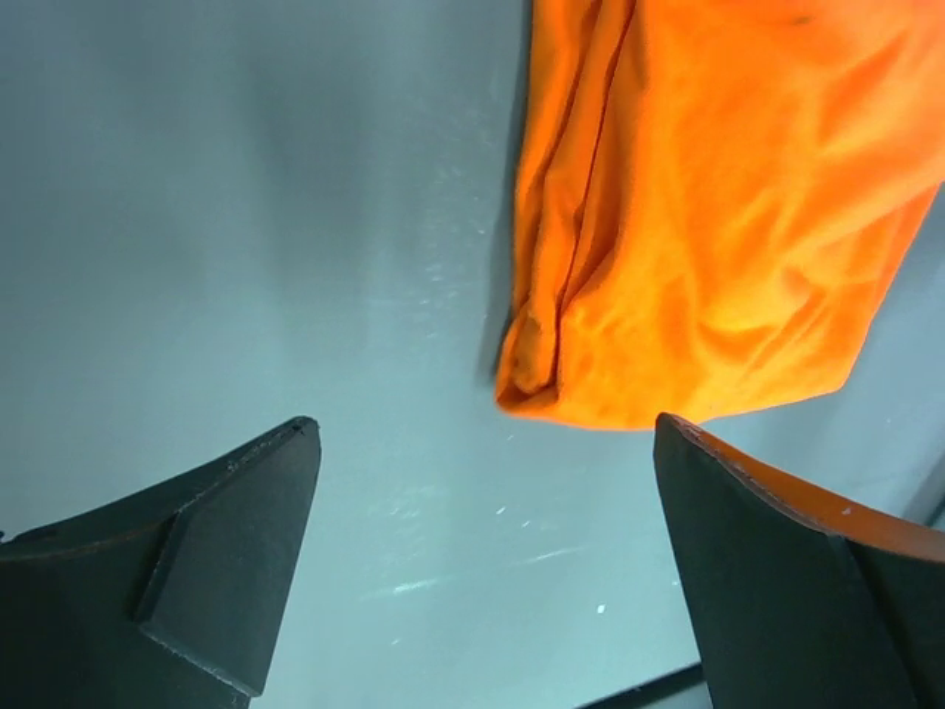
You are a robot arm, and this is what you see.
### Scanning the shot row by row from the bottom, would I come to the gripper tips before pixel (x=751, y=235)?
yes

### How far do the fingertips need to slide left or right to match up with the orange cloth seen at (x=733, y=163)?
8.3 cm right

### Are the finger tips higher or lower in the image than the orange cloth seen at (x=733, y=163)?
lower

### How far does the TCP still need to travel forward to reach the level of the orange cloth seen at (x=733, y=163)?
9.2 cm

